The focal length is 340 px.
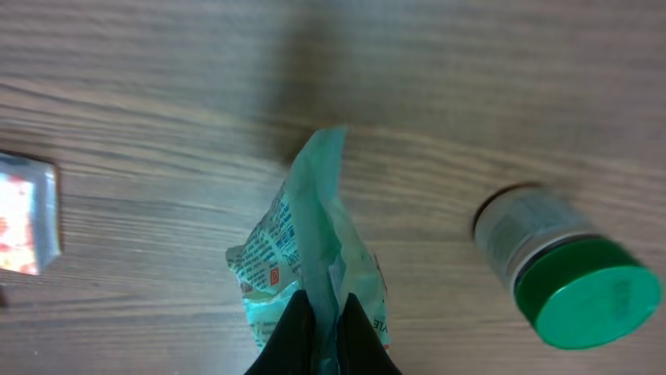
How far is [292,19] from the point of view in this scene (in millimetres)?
179

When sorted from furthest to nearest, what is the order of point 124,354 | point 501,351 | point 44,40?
point 501,351 > point 124,354 > point 44,40

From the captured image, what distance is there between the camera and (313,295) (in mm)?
85

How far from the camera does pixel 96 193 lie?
22.2cm

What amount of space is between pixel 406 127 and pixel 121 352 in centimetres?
31.3

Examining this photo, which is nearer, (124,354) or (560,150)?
(560,150)

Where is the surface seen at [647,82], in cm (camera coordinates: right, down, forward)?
(19.8, -6.4, 20.8)

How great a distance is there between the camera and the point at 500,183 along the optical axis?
0.779ft

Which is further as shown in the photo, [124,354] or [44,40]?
[124,354]

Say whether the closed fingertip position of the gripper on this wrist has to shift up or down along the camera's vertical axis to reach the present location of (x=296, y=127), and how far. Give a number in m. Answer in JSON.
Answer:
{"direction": "up", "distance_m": 0.071}

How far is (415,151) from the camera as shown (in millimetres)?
221

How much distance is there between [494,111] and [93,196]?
267 millimetres

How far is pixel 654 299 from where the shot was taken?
18.2 centimetres

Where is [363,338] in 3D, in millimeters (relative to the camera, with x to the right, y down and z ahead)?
(7, 30, 66)

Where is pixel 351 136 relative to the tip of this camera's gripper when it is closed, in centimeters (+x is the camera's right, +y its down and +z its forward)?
(1.4, -6.6, 11.8)

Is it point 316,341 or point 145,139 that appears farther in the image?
point 145,139

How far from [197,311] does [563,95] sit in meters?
0.312

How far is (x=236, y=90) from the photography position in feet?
0.640

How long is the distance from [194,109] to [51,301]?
208 mm

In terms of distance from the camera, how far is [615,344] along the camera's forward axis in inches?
13.40

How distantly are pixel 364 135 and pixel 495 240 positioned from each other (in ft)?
0.368

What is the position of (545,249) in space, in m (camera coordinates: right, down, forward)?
(0.123, 0.036, 0.191)

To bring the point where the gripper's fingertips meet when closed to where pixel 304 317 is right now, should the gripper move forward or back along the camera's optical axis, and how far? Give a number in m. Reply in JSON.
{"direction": "back", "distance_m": 0.018}

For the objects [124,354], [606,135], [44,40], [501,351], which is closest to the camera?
[44,40]

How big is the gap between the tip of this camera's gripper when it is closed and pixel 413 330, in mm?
249

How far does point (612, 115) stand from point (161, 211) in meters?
0.307

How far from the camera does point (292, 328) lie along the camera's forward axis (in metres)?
0.071
